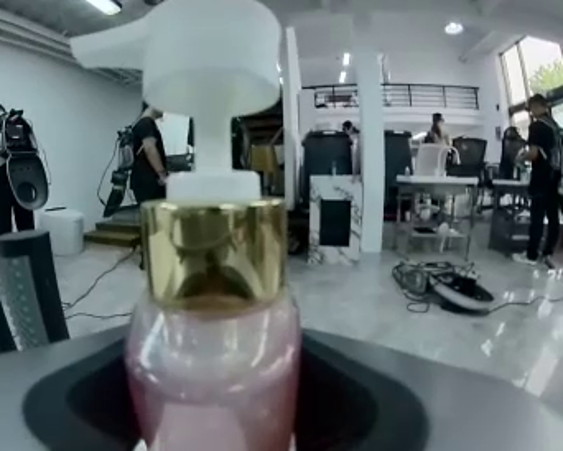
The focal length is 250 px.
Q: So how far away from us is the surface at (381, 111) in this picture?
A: 2.404 meters.
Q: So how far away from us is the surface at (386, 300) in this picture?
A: 1.690 meters.
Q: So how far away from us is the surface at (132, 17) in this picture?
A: 2.004 meters.
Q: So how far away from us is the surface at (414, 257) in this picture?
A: 2.490 meters.
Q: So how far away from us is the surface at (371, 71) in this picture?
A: 2.340 meters.
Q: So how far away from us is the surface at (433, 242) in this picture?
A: 2.719 meters.
